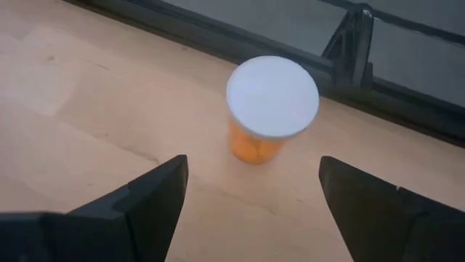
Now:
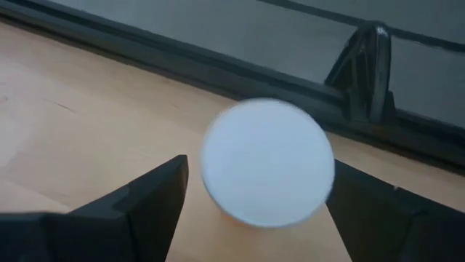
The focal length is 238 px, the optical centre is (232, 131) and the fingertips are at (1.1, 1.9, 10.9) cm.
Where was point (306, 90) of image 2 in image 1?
[302, 59]
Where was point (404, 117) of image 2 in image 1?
[379, 83]
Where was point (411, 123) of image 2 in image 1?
[385, 88]
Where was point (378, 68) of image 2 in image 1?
[361, 42]
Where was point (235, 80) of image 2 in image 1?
[242, 48]
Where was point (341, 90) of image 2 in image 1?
[332, 60]
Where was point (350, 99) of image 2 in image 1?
[337, 67]
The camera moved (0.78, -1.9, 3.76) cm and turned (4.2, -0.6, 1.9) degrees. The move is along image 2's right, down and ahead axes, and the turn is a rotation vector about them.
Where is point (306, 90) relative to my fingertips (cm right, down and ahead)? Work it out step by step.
Match in image 1: (302, 59)
Lens distortion: small
With the camera's turn undone = (302, 59) rotated by (-4.2, 0.6, -1.9) degrees = (301, 75)
Shift in y = 75 - 90 = -15 px
Pixels from centre = 75 - 131 = -56 px
Depth = (focal length * move down - pixels from centre * move ahead) / shift = (238 * (-1.9) - (-56) * 3.76) / (-15) = (-452.2 - (-210.56)) / (-15) = -241.64 / (-15) = 16.1 cm
Right of the camera = (x - centre x) * depth / focal length = (306 - 232) * 16.1 / 238 = 5.0 cm
Down from the camera = (y - centre y) * depth / focal length = (90 - 131) * 16.1 / 238 = -2.8 cm
Offset = (right, down, depth) - fingertips = (5.0, -2.8, 16.1) - (1.1, 1.9, 10.9) = (3.9, -4.7, 5.2) cm
If I closed now, would that point be between the fingertips? no
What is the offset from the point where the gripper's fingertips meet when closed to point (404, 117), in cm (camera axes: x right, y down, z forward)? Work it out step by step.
Match in image 1: (379, 83)
Lens distortion: small
With the camera's turn undone = (379, 83) rotated by (-4.2, 0.6, -1.9) degrees = (379, 96)
Shift in x = 379 - 404 = -25 px
Pixels from centre = 379 - 232 = 147 px
Depth = (focal length * move right - pixels from centre * move ahead) / shift = (238 * 0.78 - 147 * 3.76) / (-25) = (185.64 - 552.72) / (-25) = -367.08 / (-25) = 14.7 cm
Right of the camera: about 10.8 cm
Down from the camera: about -0.9 cm
Offset = (right, down, depth) - fingertips = (10.8, -0.9, 14.7) - (1.1, 1.9, 10.9) = (9.7, -2.8, 3.8) cm
If I closed now, would that point be between the fingertips? no
